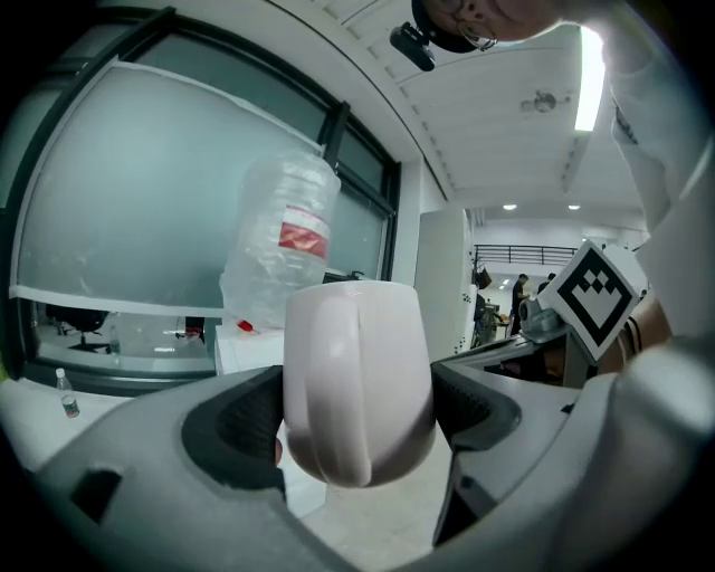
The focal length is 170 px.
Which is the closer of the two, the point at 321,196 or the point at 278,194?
the point at 278,194

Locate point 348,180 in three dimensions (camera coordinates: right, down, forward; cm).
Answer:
(-7.1, -80.4, 116.1)

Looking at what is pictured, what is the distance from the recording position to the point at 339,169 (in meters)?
1.06

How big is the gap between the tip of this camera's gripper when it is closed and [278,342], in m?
0.33

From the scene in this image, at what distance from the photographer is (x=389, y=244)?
5.335ft

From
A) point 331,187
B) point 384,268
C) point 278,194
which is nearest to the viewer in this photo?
point 278,194

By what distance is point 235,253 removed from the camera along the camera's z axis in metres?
0.32

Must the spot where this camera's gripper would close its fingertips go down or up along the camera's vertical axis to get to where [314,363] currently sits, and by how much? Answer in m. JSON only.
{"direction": "up", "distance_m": 0.025}

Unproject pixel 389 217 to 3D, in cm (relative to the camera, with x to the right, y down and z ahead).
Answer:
(32.7, -70.6, 164.4)

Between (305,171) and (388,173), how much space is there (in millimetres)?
1834

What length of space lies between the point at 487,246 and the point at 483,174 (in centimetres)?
523.1

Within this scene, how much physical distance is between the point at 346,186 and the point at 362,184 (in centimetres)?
12.9

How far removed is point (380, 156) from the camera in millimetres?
1605

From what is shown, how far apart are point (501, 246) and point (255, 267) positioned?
25.695 ft

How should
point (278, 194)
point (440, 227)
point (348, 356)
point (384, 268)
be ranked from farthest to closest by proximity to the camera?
point (384, 268), point (440, 227), point (278, 194), point (348, 356)

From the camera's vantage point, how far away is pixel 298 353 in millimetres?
62

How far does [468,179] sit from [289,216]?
2848 millimetres

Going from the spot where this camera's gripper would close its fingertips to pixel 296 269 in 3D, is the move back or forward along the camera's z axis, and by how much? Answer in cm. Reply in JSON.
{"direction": "forward", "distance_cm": 24.9}

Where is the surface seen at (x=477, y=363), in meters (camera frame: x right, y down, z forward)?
(0.099, 0.064, 0.115)

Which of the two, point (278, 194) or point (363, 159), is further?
point (363, 159)

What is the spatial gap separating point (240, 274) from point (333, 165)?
1.07 metres

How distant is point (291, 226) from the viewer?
0.34 meters

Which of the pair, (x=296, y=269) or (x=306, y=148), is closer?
(x=296, y=269)

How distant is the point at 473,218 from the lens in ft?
17.76

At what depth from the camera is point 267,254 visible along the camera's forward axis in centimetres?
31.8

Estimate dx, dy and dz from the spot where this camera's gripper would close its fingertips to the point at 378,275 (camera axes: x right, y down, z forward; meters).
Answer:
(0.195, -0.157, 1.529)

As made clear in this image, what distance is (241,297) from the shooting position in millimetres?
319
